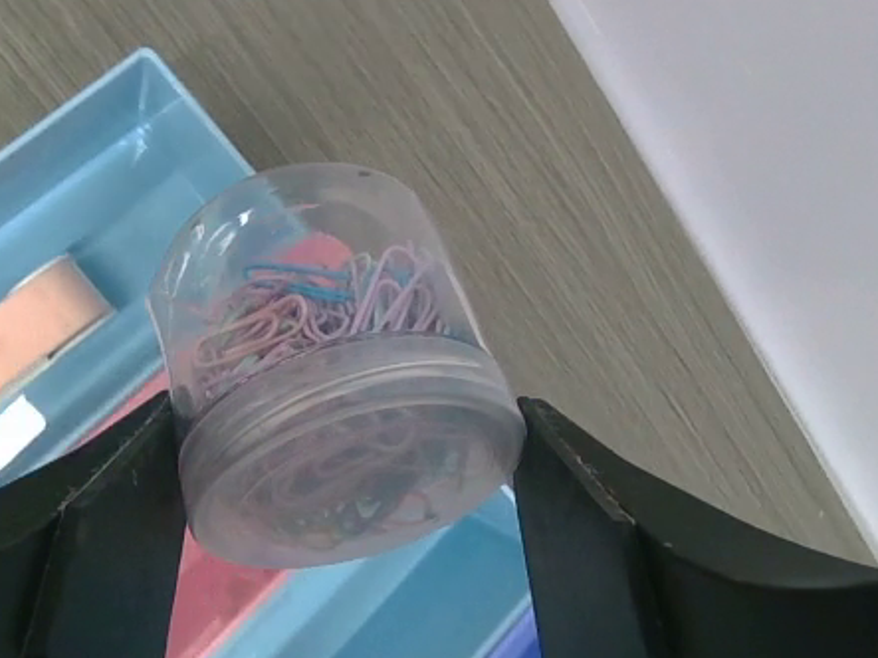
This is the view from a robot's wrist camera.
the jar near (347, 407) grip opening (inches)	2.1
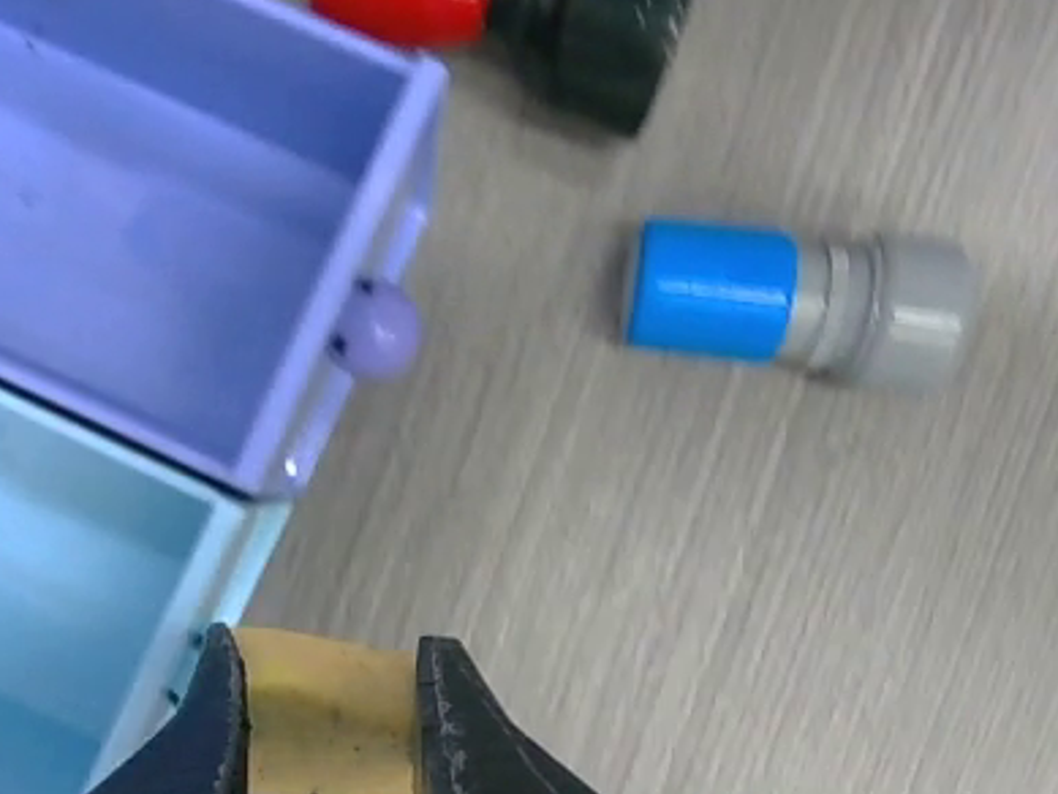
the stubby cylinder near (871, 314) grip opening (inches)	1.0
